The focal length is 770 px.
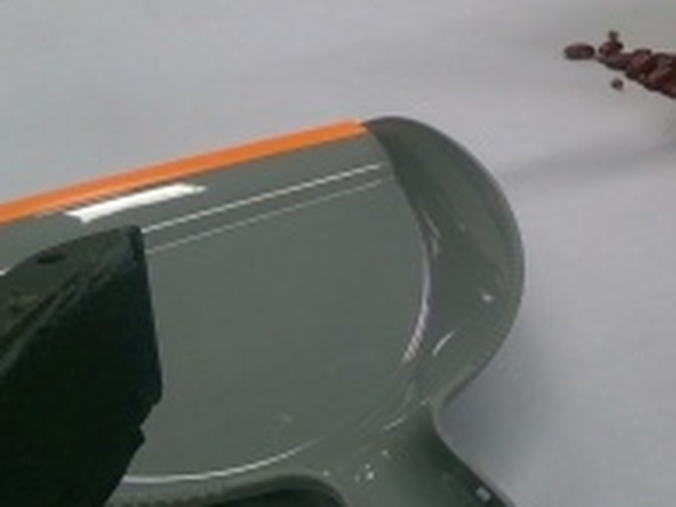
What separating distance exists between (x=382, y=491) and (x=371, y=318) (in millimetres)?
80

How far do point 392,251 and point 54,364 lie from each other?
6.80 inches

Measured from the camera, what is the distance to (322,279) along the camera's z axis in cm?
23.2

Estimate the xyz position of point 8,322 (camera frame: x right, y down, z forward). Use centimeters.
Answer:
(-2.9, 0.6, 7.3)

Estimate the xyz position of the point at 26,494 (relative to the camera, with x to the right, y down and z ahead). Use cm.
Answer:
(-2.7, 2.1, 7.2)

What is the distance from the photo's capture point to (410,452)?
0.151m

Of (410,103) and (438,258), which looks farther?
(410,103)

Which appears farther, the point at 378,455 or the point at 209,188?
the point at 209,188

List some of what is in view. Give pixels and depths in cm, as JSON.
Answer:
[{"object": "beans", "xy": [649, 68], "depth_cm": 35.1}]

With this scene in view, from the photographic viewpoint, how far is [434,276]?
0.760 feet

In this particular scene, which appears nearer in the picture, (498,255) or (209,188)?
(498,255)

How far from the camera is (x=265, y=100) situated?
31.3 centimetres

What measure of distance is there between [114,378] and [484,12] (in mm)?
354

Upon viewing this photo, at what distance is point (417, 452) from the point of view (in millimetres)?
151

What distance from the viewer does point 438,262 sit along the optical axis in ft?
0.770

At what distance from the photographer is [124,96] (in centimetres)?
31.1

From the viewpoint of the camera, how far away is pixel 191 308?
0.222 metres

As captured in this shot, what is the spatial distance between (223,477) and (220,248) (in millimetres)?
79
